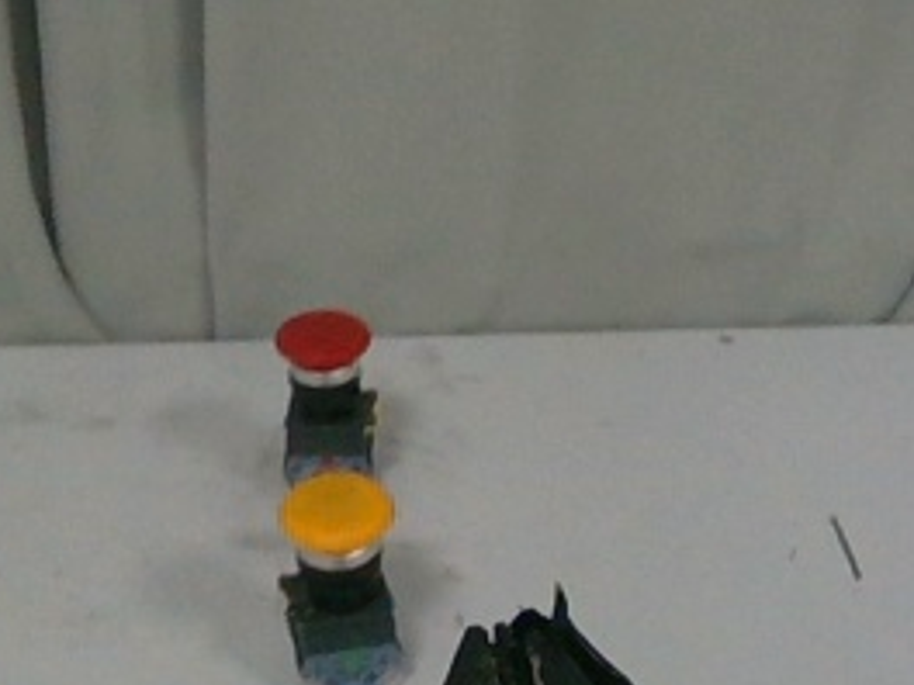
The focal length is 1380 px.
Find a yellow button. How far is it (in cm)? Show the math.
Position in the image: (334, 517)
Endpoints: (282, 513), (392, 513)
Apparent size = 392 − 282 = 110 px
Physical size ≈ 3.6 cm
Depth = focal length × physical size ÷ apparent size = 1380 × 3.6 ÷ 110 = 45.2 cm
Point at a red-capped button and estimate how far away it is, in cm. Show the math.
Position in the image: (320, 344)
Endpoints: (275, 340), (368, 340)
Apparent size = 368 − 275 = 93 px
Physical size ≈ 3.7 cm
Depth = focal length × physical size ÷ apparent size = 1380 × 3.7 ÷ 93 = 54.9 cm
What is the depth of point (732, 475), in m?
0.59
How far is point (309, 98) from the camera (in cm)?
59.6
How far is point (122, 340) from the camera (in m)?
0.69
